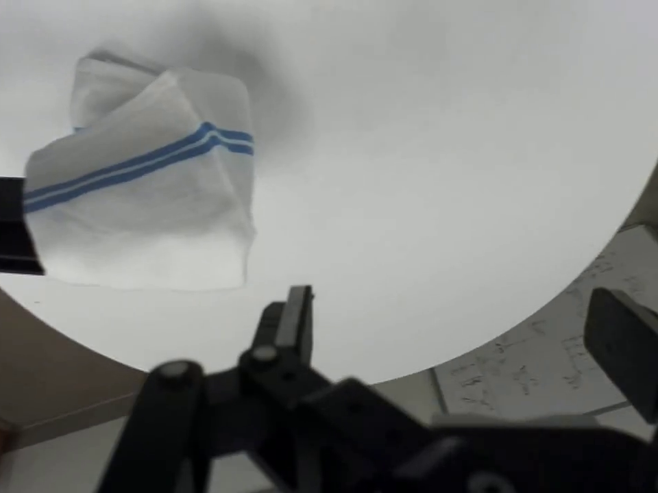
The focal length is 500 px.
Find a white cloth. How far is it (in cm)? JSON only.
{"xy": [137, 189], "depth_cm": 36.3}
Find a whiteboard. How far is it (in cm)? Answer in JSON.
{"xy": [530, 375], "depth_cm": 151.4}
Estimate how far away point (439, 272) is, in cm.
75.1
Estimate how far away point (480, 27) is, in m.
0.512
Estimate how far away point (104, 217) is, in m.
0.352
